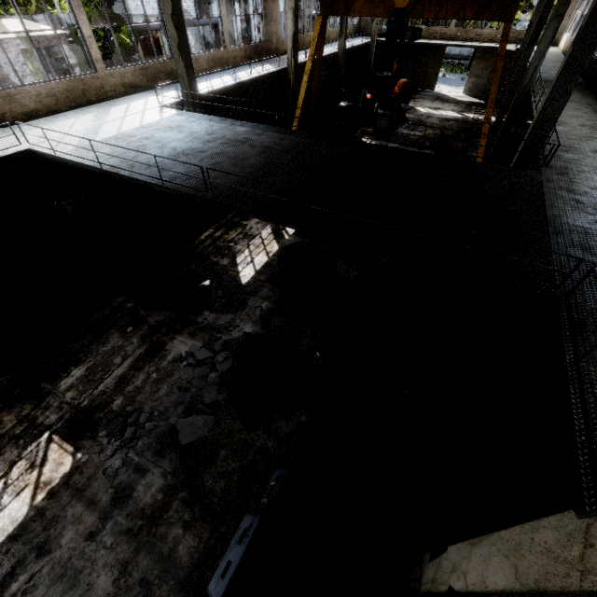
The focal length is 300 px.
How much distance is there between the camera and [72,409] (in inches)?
290

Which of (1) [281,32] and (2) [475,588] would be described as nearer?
(2) [475,588]

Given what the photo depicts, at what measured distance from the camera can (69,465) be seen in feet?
21.3

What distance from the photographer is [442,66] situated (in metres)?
42.9

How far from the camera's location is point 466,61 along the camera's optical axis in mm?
45500

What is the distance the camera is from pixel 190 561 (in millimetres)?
5402

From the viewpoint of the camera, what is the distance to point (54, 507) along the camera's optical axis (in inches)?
234

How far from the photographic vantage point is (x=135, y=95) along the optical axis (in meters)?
12.9

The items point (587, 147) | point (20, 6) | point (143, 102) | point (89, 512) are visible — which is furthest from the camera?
point (20, 6)

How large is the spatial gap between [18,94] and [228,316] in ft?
33.1

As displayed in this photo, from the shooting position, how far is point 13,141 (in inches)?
351

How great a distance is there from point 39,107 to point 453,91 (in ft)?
126

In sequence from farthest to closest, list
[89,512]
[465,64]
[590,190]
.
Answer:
[465,64], [590,190], [89,512]

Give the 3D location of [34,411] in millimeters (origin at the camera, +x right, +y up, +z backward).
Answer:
(-6471, -2773, -7305)

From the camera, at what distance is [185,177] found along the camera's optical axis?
7.23 meters

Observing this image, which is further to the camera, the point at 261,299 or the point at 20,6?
the point at 20,6

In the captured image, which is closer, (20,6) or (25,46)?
(25,46)

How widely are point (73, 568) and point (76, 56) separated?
141 feet

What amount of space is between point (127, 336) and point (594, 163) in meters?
13.9

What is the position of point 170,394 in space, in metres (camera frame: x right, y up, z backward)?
(-3.28, -2.45, -7.64)

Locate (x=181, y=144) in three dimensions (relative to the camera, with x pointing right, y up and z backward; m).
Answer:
(-3.46, 4.56, -8.82)

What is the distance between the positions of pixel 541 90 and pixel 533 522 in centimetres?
1903

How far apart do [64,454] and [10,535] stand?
1440 mm
